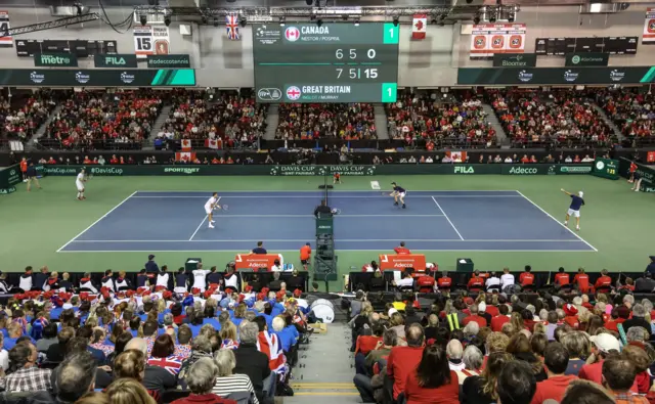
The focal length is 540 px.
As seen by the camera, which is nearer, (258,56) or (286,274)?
(286,274)

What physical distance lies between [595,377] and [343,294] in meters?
11.7

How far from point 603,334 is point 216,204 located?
22.1m

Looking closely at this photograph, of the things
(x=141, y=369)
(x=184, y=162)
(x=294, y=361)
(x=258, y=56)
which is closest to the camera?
(x=141, y=369)

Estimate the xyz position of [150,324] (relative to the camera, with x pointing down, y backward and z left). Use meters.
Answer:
(1.98, -8.71, 2.85)

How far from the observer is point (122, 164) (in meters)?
38.4

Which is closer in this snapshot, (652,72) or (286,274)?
(286,274)

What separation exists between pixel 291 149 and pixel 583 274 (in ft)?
87.3

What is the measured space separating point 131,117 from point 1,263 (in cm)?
2534

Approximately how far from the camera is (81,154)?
127 ft

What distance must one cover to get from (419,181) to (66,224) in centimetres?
2161

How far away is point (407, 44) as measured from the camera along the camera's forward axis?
1756 inches

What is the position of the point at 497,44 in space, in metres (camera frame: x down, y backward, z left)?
(-11.94, -40.84, -12.91)

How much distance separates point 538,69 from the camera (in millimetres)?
38469

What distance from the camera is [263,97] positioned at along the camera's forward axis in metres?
32.5

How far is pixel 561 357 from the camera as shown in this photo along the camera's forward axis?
5.21 meters

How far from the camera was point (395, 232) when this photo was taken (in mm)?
25250

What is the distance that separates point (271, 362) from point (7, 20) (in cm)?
4624

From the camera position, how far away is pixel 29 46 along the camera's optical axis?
140ft

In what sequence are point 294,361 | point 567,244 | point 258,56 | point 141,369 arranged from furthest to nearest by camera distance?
1. point 258,56
2. point 567,244
3. point 294,361
4. point 141,369

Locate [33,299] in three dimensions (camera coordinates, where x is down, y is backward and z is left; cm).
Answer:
(258, -1431, 781)

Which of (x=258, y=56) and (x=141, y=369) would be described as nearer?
(x=141, y=369)

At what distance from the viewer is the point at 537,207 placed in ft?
96.6
